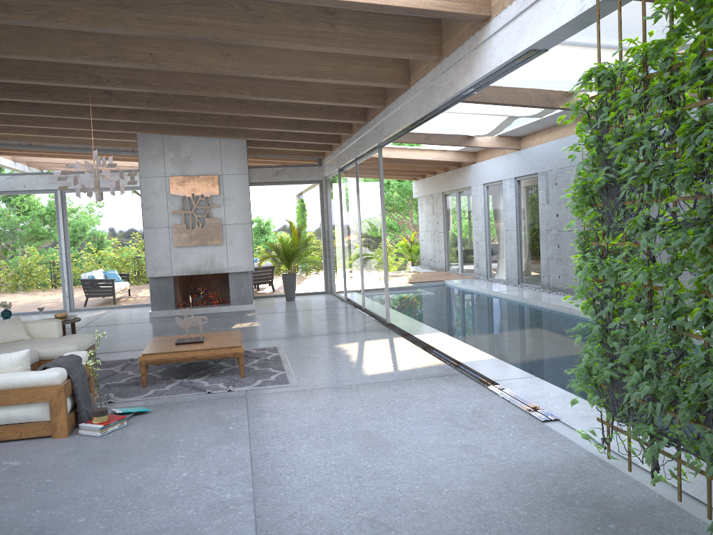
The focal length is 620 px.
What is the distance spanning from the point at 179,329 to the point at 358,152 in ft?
13.7

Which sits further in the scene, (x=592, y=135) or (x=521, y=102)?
(x=521, y=102)

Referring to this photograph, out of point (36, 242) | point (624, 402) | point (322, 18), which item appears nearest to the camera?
point (624, 402)

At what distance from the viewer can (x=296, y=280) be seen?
13511mm

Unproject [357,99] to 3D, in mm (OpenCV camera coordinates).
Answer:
(14, -2245, 8279)

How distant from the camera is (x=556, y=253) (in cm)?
1256

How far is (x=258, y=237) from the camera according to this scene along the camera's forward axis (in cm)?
1433

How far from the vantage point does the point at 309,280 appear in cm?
1461

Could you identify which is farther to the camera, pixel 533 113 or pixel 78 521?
pixel 533 113

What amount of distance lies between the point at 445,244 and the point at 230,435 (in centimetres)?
1521

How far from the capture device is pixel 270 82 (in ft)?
26.4

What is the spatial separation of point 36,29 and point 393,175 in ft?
49.7

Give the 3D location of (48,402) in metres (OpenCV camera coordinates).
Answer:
(-2.40, 1.05, 4.81)

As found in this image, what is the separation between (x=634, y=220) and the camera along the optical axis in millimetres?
3221

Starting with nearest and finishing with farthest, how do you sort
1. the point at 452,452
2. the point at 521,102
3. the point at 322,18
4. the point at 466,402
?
the point at 452,452, the point at 466,402, the point at 322,18, the point at 521,102

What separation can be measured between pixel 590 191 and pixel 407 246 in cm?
1908

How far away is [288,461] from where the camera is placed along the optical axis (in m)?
4.08

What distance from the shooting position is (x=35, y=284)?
13447 mm

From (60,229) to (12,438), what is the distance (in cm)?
969

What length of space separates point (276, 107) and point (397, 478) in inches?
267

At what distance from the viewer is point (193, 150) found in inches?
468

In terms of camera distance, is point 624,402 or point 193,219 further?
point 193,219

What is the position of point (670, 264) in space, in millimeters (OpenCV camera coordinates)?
(1540, -15, 3025)
